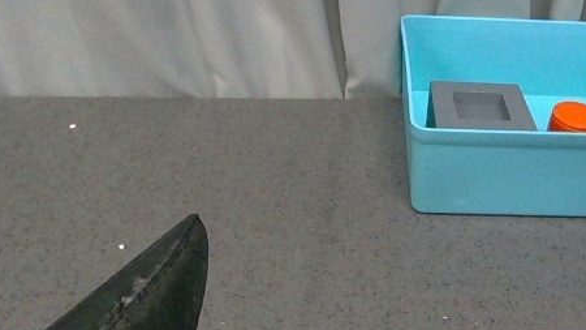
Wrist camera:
the box at (495, 172) sideways distance from gripper	Right: 0.099 metres.
forward reach from the jaw tips to the box at (495, 172)	0.290 metres.
